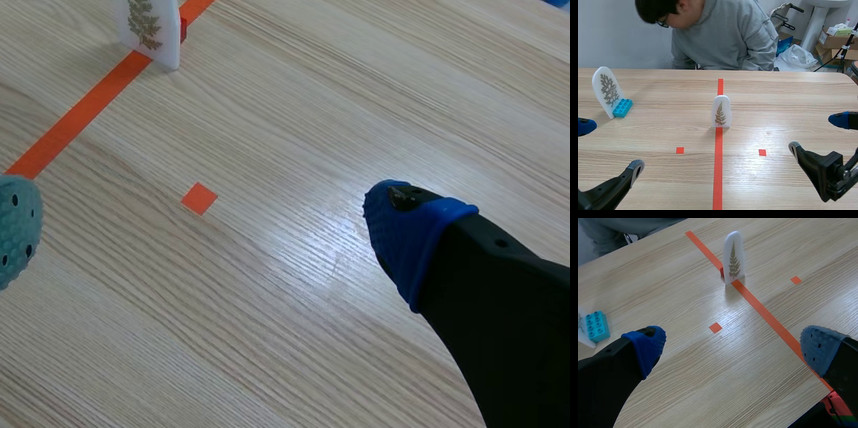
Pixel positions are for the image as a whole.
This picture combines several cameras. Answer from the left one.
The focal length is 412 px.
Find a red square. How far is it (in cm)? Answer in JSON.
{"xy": [200, 197], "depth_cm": 30.3}
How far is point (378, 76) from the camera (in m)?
0.373
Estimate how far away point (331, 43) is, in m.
0.383
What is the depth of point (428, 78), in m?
0.379
